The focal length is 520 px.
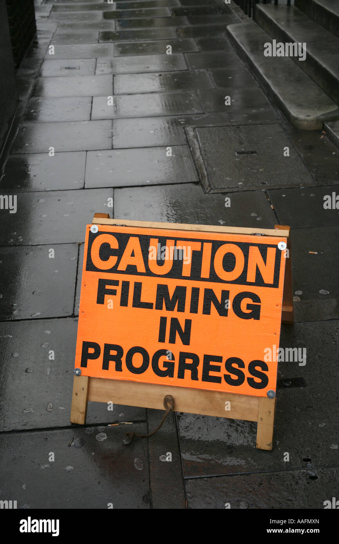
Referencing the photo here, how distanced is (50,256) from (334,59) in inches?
212

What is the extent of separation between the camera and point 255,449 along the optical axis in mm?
3070

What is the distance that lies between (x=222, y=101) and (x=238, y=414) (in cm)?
609

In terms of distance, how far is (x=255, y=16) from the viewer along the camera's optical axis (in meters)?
10.8

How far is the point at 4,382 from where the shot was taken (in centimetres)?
355

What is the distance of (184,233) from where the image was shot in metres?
3.02

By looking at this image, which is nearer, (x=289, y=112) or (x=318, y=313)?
(x=318, y=313)

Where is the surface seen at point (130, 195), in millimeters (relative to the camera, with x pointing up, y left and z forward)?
(852, 429, 5758)

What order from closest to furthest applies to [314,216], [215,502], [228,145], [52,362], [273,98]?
[215,502]
[52,362]
[314,216]
[228,145]
[273,98]

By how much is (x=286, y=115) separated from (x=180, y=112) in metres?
1.56

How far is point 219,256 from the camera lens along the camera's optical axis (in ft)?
9.78

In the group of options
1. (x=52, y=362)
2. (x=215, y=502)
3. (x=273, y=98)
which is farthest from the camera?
(x=273, y=98)

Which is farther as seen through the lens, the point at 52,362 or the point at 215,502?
the point at 52,362

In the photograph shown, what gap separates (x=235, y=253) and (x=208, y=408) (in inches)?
35.9

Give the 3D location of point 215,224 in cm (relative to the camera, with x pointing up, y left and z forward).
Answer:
(47, -45, 511)

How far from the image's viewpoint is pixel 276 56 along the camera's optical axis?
905 cm

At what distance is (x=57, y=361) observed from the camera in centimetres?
371

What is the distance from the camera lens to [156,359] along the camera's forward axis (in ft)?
9.98

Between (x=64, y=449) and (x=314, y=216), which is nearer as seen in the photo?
(x=64, y=449)

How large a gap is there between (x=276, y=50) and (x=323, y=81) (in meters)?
2.08

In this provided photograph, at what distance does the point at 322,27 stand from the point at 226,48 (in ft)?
6.73

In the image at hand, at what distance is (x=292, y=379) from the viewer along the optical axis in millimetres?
3484

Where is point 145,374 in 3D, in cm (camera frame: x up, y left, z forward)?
(-60, 14, 305)
